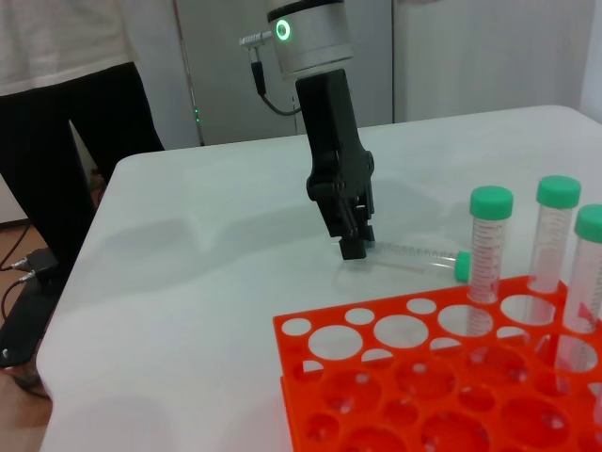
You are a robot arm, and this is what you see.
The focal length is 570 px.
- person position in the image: (74, 94)
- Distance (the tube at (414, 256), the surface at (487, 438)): 9.6 inches
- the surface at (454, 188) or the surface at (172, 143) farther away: The surface at (172, 143)
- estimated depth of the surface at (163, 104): 65.1 inches
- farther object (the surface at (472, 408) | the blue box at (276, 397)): Can't see any blue box
